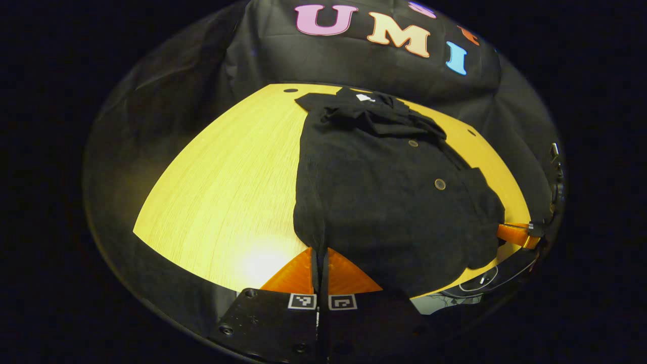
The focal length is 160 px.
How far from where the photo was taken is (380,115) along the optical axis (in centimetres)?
28.7

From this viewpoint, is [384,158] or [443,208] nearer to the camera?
[443,208]

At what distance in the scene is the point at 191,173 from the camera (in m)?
0.194

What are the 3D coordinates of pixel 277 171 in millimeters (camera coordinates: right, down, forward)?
(-62, -20, 211)

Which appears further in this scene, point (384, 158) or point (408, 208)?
point (384, 158)

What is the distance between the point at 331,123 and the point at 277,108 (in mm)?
172

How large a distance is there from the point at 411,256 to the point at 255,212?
0.598ft

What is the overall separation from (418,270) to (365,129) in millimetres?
266

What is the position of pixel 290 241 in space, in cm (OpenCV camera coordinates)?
(-3.3, 6.6, 15.0)

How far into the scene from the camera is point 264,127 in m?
0.284

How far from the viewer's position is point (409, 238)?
0.499 feet

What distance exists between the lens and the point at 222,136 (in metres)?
0.262

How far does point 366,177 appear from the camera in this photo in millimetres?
208

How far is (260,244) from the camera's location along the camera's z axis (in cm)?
14.4

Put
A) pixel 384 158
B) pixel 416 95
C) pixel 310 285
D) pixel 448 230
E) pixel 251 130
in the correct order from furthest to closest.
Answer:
1. pixel 416 95
2. pixel 251 130
3. pixel 384 158
4. pixel 448 230
5. pixel 310 285

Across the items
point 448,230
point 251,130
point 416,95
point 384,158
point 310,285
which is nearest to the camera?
point 310,285

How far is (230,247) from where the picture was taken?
136 mm

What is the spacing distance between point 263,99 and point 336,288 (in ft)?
1.729

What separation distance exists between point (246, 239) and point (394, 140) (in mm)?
296

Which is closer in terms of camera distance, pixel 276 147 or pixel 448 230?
pixel 448 230

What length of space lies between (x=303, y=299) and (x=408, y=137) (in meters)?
0.337

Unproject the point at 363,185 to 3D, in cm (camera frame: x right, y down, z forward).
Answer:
(5.1, 0.3, 19.8)

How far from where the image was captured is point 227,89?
607 mm
